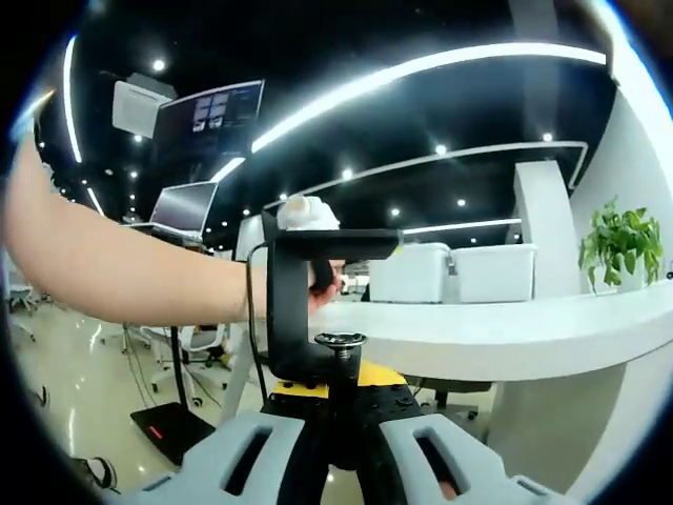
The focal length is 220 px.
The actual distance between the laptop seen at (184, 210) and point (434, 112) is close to 267.2cm.
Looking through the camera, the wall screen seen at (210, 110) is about 66.5cm away.
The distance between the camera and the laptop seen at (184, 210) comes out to 68.9cm.
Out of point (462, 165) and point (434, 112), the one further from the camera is point (462, 165).
